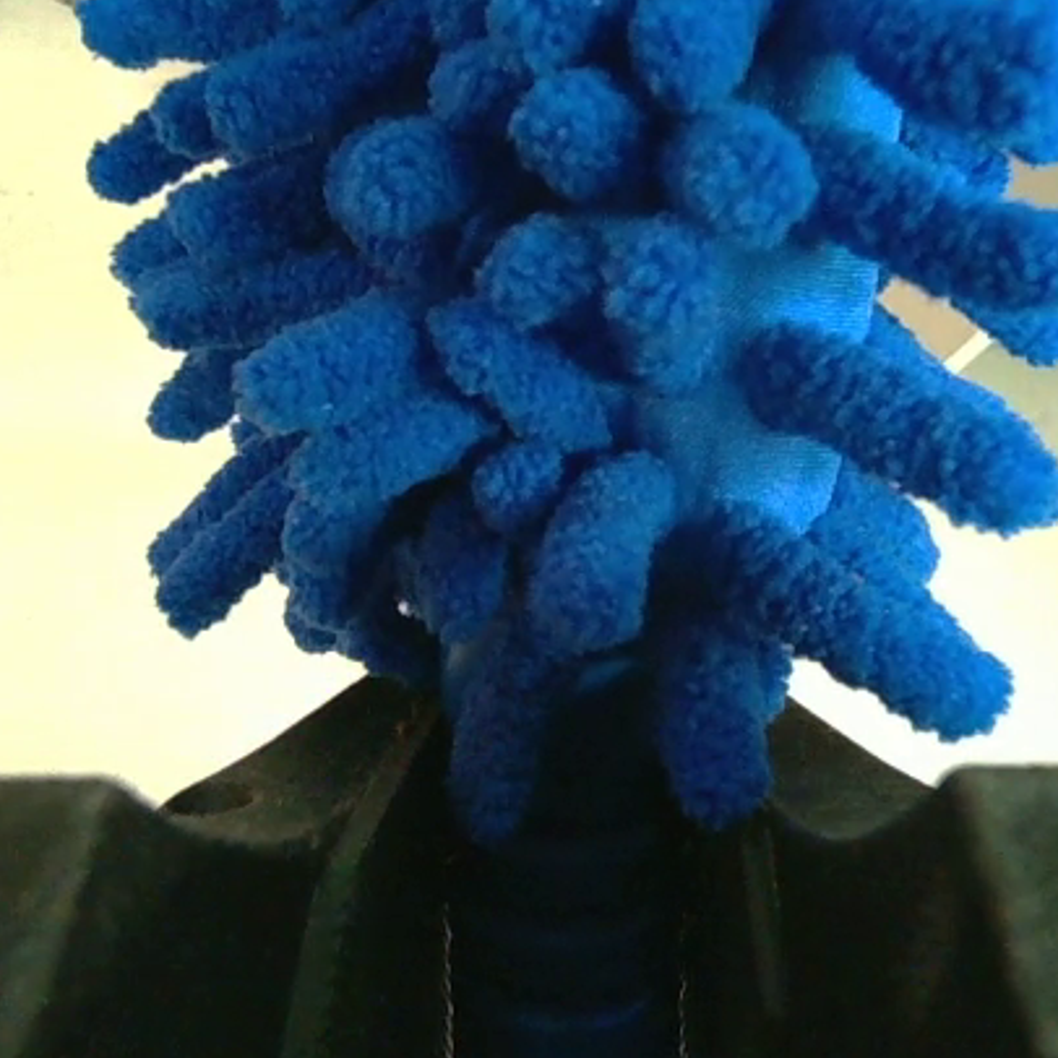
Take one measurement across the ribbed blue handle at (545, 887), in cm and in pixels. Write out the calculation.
Physical size ≈ 2.1 cm
Endpoints: (454, 887), (681, 887)
Apparent size = 681 - 454 = 227 px
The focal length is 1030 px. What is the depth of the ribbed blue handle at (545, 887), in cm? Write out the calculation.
Distance from the camera = focal length × physical size / apparent size = 1030 × 2.1 / 227 = 9.5 cm
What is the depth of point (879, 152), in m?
0.074
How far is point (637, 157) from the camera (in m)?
0.075
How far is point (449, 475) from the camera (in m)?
0.088
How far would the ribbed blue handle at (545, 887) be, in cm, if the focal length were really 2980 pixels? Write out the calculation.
Distance from the camera = focal length × physical size / apparent size = 2980 × 2.1 / 227 = 27.6 cm
